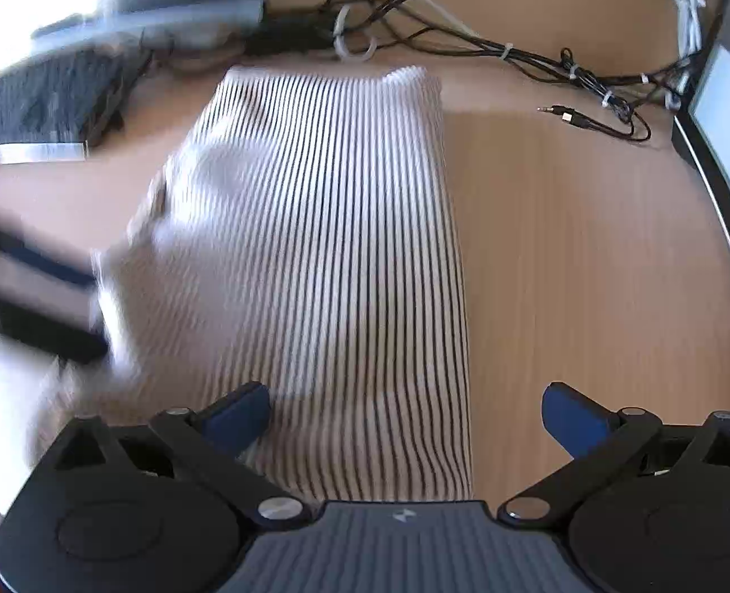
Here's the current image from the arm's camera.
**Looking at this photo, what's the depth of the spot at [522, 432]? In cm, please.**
18.1 cm

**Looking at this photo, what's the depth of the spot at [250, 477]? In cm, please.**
6.8 cm

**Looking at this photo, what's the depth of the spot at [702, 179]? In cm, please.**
26.4 cm

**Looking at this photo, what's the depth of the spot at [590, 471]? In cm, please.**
6.3 cm

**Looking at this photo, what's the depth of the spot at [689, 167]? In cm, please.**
28.8 cm

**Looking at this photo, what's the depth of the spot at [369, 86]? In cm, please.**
25.8 cm

